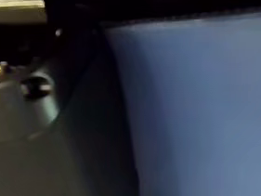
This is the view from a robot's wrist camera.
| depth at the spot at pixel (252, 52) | 0.058 meters |
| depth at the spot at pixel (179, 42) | 0.064 meters |
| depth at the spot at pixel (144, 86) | 0.074 meters |
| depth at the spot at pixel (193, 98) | 0.069 meters |
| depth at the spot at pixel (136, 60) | 0.071 meters |
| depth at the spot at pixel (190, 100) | 0.070 meters |
